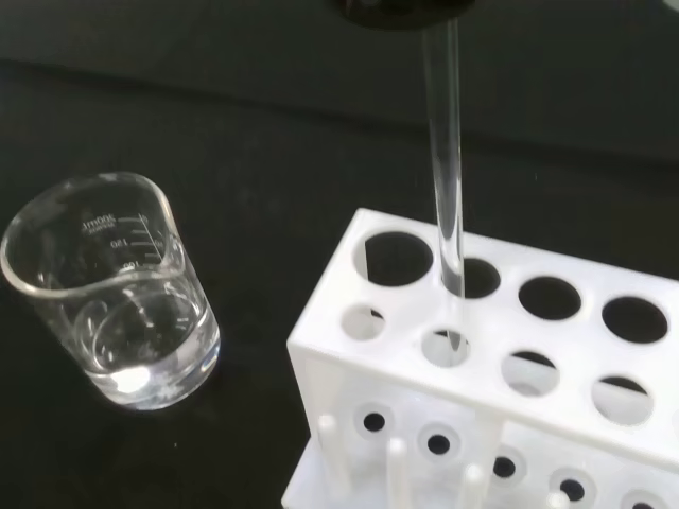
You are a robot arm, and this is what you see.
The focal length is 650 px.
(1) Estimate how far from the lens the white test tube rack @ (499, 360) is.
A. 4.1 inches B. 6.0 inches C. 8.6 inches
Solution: C. 8.6 inches
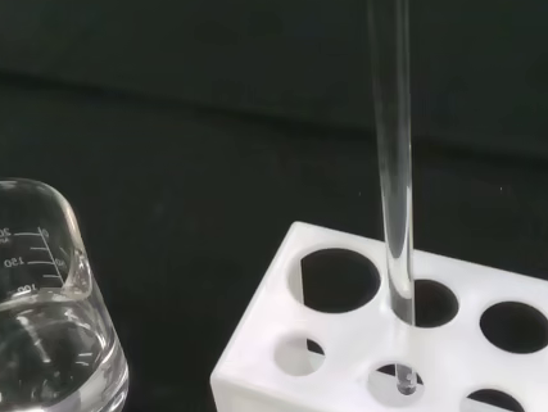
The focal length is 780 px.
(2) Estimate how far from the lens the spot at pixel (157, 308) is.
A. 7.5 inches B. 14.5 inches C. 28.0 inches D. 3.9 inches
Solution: B. 14.5 inches
